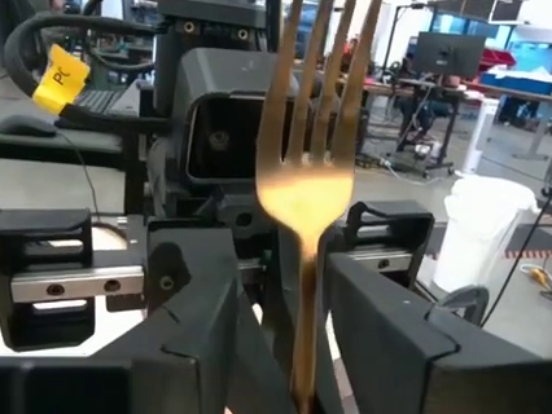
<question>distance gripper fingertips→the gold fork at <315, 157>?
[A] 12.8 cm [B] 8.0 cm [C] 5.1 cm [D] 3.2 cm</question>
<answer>D</answer>
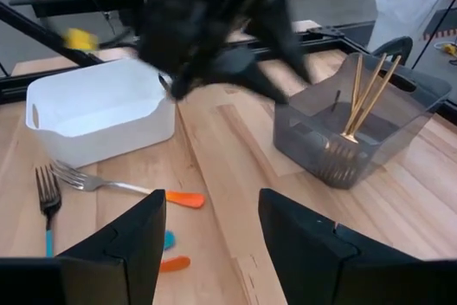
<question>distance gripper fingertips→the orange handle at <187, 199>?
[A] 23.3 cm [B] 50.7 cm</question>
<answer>A</answer>
